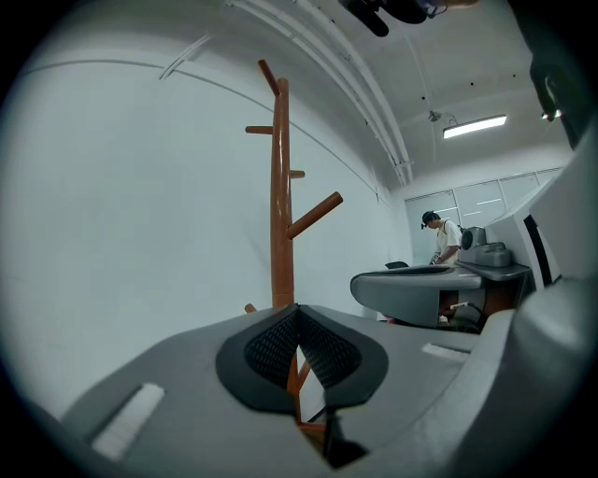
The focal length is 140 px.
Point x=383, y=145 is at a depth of 1.57 m.
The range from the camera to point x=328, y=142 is 1.11 m.
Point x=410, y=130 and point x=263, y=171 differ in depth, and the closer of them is point x=263, y=171.
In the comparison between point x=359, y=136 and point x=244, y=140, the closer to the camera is point x=244, y=140.
